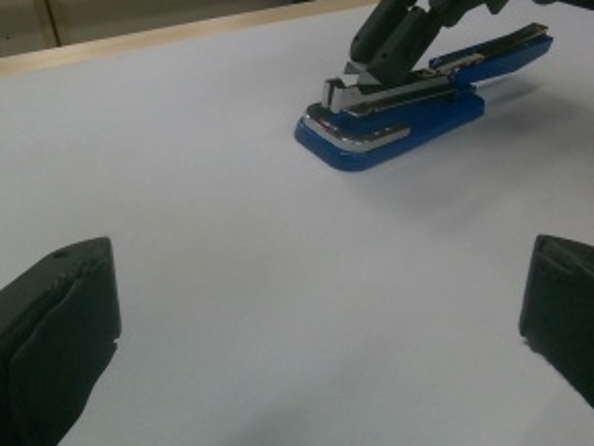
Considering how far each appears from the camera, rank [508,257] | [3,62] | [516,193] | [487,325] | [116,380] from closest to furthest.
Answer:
1. [116,380]
2. [487,325]
3. [508,257]
4. [516,193]
5. [3,62]

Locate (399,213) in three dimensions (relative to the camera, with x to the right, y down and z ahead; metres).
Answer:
(0.052, -0.005, 0.232)

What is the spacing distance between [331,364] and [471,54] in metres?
0.249

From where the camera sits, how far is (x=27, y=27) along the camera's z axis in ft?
4.024

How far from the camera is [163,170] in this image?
0.810 feet

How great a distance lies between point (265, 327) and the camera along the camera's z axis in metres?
0.174

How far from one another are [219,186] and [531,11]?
1.489 feet

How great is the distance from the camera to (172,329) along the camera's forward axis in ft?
0.559

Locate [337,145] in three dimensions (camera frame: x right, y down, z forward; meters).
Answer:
(0.022, -0.043, 0.254)

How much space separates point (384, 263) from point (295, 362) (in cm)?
6.6

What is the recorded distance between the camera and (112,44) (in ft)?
1.431

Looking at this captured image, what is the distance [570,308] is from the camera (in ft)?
0.280

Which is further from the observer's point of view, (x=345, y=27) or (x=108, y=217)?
(x=345, y=27)

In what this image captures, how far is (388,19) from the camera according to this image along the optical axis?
25.8 centimetres

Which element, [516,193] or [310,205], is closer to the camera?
[310,205]

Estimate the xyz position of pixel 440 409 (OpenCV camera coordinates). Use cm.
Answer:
(4.9, 6.4, 15.5)

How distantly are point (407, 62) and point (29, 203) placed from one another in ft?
0.697

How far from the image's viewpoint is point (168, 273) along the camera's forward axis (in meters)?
0.191

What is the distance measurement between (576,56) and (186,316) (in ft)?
1.390

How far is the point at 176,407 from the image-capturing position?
0.483ft

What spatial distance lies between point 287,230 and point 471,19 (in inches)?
15.26

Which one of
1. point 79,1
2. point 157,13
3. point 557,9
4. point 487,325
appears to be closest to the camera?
point 487,325
